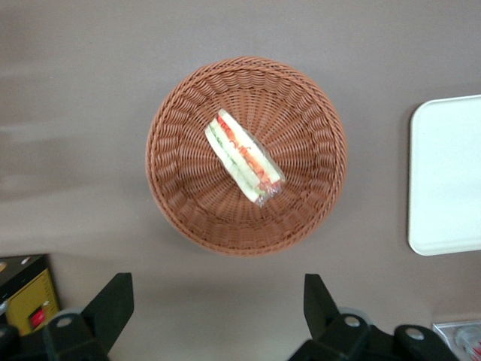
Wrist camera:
How wide should I open the fingers to get around the basket? Answer in centimetres. Tell me briefly.
=> Just about 28.9 cm.
Could you estimate how far the basket is from the camera? Answer in centimetres. Answer in a sentence.
=> I'd estimate 44.6 cm.
